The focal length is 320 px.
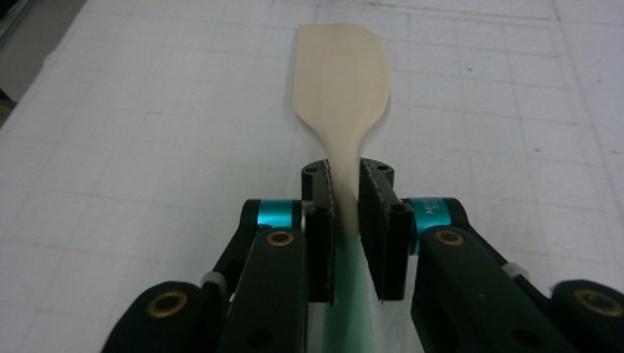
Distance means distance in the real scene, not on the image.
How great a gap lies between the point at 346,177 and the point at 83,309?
9.8 centimetres

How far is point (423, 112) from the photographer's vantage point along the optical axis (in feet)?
0.457

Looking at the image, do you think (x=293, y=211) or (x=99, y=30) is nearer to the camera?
(x=293, y=211)

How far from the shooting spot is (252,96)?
0.143 metres

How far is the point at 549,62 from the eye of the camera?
15.3cm

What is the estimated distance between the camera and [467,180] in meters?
0.125

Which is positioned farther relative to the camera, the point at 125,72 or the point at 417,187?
the point at 125,72

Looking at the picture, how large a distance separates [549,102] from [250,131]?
13.3 cm

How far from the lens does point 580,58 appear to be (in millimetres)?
154

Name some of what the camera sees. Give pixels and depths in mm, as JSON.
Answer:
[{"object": "blade", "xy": [342, 75], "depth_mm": 140}]

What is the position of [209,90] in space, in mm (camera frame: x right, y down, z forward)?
(-46, -39, 144)

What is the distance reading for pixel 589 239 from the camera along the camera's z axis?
0.378 feet

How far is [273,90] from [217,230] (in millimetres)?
67

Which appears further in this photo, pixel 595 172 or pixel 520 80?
pixel 520 80

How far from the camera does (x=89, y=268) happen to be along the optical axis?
0.110 m

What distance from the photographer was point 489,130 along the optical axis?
0.136m

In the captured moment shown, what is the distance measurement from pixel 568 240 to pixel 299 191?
9.9cm

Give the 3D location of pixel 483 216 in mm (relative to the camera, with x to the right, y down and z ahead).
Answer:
(64, 15, 119)
